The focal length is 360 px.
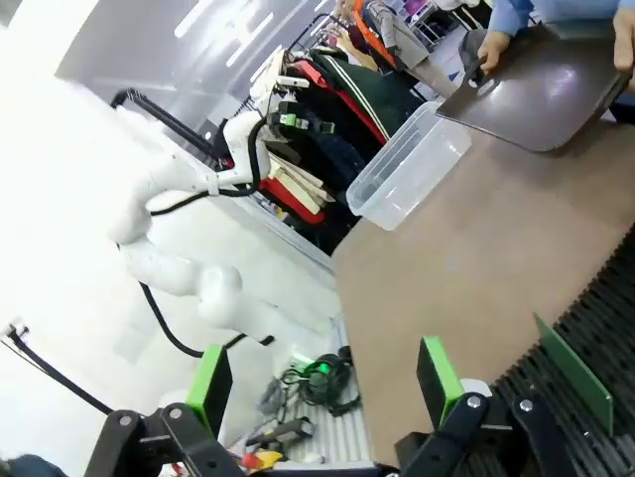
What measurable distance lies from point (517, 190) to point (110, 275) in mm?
2173

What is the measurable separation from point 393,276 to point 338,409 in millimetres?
344

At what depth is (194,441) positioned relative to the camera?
8.4 centimetres

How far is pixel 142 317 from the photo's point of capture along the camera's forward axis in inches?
80.84

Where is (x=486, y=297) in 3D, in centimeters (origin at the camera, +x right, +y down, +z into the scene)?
(22.8, 7.0, 44.4)

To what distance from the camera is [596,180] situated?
36.7 centimetres

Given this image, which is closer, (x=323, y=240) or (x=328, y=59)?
(x=328, y=59)

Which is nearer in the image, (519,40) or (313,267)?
(519,40)

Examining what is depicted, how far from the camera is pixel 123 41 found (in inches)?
79.46

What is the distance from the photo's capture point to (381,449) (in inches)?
16.62

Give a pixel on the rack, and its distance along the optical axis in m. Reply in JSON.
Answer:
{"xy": [604, 309], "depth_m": 0.259}

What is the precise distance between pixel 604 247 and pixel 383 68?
3477mm

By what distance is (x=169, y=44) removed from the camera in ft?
9.053

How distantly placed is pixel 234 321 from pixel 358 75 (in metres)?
1.438

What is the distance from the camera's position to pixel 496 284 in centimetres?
44.2

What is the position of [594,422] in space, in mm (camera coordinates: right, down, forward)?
(229, 146, 204)

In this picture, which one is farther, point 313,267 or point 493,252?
point 313,267

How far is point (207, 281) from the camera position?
3.010 feet
